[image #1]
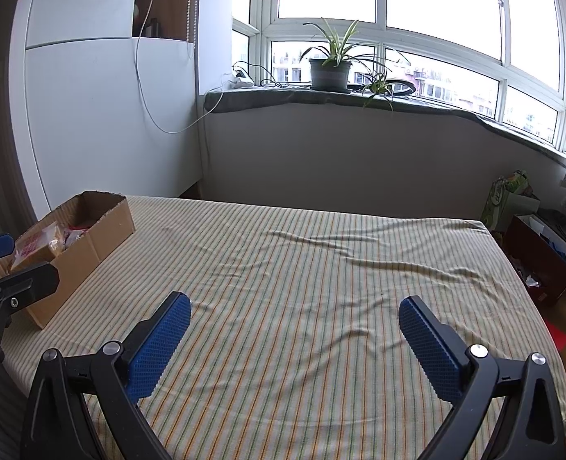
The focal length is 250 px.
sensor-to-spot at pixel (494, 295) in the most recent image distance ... 24.8 centimeters.
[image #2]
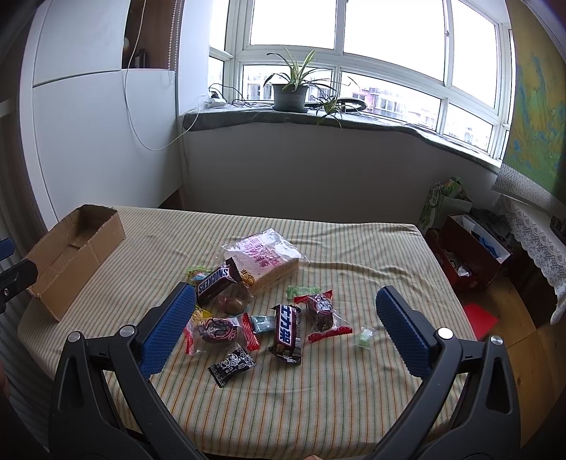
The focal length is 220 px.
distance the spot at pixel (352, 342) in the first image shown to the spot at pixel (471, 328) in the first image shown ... 15.0 centimeters.
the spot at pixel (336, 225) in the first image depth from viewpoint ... 40.5 centimeters.
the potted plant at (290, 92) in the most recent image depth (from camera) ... 73.5 centimeters.
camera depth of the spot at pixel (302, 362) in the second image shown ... 21.5 centimeters.
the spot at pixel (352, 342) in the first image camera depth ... 22.4 centimeters.
